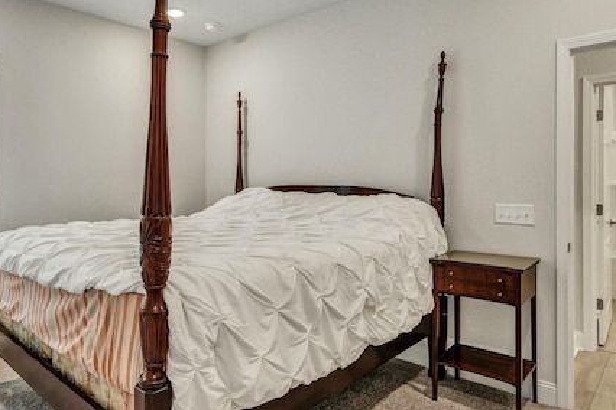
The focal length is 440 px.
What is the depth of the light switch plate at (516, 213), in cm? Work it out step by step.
Endpoints: (494, 214), (534, 215)
Actual size ≈ 23.7 cm
Apparent size = √((534 - 494)² + (215 - 214)²) = 40 px
Depth = focal length · actual size / apparent size = 440 · 23.7 / 40 = 260.7 cm
